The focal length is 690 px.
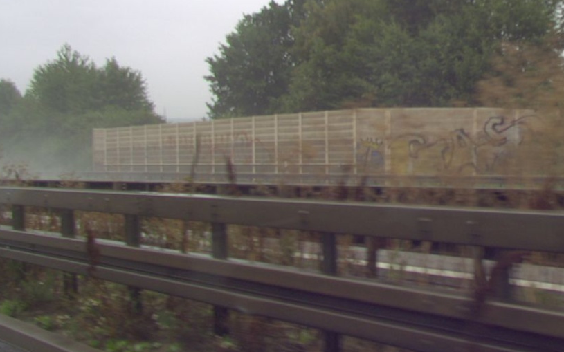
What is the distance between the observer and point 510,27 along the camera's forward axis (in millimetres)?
32458

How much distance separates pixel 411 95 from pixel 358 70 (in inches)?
167

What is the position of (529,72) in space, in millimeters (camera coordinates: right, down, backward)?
(11783, -4827, -31423)

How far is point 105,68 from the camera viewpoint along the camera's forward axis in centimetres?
7821

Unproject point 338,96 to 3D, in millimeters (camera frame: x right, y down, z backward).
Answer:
(3050, -4119, -36735)

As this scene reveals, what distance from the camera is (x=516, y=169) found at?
2925 cm

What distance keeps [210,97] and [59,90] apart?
2661cm

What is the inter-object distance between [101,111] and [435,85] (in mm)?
50563

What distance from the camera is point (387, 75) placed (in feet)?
114

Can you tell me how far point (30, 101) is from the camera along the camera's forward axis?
83184 millimetres

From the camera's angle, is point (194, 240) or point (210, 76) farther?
point (210, 76)

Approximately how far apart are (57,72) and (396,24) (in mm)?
55014

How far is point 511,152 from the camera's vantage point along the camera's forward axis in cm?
3072

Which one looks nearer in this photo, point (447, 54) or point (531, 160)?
point (531, 160)

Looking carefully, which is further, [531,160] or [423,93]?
[423,93]

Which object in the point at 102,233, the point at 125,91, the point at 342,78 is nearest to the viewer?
the point at 102,233

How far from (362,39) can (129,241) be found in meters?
29.2

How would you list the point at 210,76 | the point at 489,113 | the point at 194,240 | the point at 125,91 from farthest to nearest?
the point at 125,91, the point at 210,76, the point at 489,113, the point at 194,240

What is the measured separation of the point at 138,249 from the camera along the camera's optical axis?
9885mm

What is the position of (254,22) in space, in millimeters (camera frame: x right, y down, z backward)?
(-2413, -14016, -65659)

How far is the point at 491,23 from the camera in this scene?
32.1 m

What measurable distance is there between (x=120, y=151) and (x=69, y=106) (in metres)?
32.3

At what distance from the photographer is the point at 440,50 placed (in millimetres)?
34060
